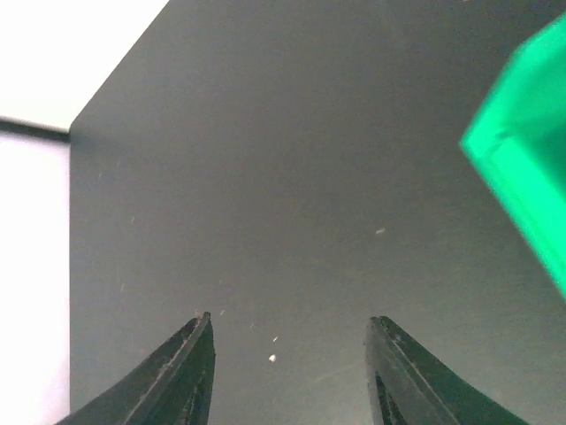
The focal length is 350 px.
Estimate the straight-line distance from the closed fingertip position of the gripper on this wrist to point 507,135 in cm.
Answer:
13.6

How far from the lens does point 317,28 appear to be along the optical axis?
0.969ft

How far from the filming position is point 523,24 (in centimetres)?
19.1

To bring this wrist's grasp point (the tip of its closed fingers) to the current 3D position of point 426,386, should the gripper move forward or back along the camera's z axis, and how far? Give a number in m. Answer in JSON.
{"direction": "back", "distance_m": 0.038}

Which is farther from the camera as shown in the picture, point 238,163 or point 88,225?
point 88,225

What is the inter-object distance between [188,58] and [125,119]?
198 millimetres

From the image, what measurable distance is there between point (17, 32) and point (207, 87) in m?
0.374

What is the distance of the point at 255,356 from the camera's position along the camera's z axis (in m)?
0.324

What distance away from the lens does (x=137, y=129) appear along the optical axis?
1.758 ft

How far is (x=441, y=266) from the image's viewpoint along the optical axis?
0.701ft

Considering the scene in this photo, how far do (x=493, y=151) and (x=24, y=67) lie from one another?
757 mm

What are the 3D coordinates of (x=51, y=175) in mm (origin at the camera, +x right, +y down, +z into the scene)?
(-536, -89, 807)

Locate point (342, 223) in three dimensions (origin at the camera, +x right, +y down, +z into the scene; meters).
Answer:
(0.048, 0.008, 0.266)

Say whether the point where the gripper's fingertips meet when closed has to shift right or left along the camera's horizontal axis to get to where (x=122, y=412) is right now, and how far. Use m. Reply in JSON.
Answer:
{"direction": "left", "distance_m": 0.027}

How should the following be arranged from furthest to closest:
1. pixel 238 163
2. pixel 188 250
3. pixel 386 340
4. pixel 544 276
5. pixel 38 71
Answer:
pixel 38 71
pixel 188 250
pixel 238 163
pixel 544 276
pixel 386 340

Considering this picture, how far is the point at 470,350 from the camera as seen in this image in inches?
7.84

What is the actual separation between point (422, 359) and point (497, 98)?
0.128 m

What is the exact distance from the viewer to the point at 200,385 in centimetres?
8.4

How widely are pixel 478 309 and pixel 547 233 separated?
6.8 centimetres

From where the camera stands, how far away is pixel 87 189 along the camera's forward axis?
2.243 feet

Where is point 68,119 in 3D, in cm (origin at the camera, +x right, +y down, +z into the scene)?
(-49.4, -22.1, 80.3)

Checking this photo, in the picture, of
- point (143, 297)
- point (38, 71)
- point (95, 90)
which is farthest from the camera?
point (95, 90)

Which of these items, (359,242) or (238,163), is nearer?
(359,242)

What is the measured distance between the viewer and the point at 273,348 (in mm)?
308

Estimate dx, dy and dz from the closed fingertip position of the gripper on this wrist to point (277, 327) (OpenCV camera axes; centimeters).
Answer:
(-0.5, 6.7, 21.1)

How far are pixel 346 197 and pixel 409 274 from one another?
0.073 m

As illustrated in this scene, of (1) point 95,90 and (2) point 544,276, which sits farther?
(1) point 95,90
